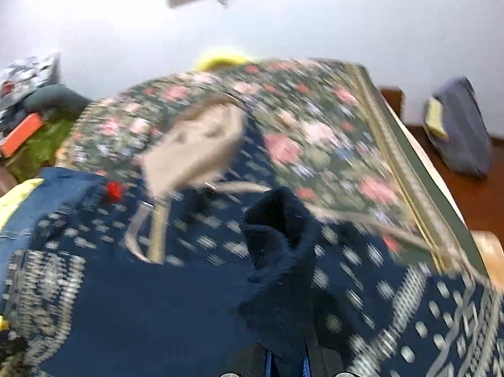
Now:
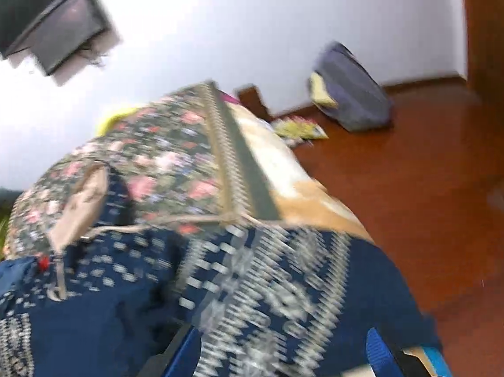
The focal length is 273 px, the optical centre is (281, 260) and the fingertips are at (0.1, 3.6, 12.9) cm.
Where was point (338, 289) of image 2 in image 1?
out of view
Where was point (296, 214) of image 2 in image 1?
[494, 275]
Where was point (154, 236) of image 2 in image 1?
[362, 238]
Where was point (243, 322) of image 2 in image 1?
out of view
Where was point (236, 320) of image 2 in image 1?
out of view
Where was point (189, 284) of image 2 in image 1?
[415, 329]
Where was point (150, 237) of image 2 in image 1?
[345, 235]
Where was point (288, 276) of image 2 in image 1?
out of view
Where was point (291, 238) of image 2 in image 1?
out of view
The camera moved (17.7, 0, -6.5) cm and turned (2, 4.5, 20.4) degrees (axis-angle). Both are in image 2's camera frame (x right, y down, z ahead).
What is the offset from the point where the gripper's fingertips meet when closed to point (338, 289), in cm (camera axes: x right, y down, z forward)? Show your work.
In image 1: out of view, so can't triangulate
Depth by eye ≈ 22.5 cm
Right of the camera = (x − centre x) × depth / focal length = (338 − 281) × 22.5 / 273 = 4.7 cm
Down from the camera = (y − centre y) × depth / focal length = (289 − 260) × 22.5 / 273 = 2.4 cm
Offset = (right, down, depth) − fingertips = (4.7, 2.4, 22.5) − (0.1, 3.6, 12.9) = (4.6, -1.2, 9.6) cm
Is that point where the fingertips would close? no
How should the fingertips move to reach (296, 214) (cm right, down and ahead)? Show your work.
In image 1: (494, 275)
Lens distortion: too large to triangulate
Depth by eye ≈ 29.0 cm
Right of the camera = (x − centre x) × depth / focal length = (296 − 281) × 29.0 / 273 = 1.6 cm
Down from the camera = (y − centre y) × depth / focal length = (214 − 260) × 29.0 / 273 = -4.9 cm
Offset = (right, down, depth) − fingertips = (1.6, -4.9, 29.0) − (0.1, 3.6, 12.9) = (1.5, -8.5, 16.1) cm
Is that point where the fingertips would close? no
